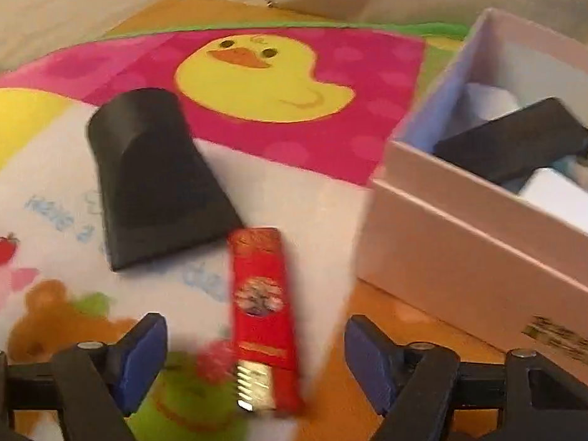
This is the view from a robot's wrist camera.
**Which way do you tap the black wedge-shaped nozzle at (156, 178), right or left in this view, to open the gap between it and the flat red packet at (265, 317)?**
left

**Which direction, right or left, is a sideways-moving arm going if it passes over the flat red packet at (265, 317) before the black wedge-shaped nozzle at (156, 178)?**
left

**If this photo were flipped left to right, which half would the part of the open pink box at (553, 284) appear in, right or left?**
left

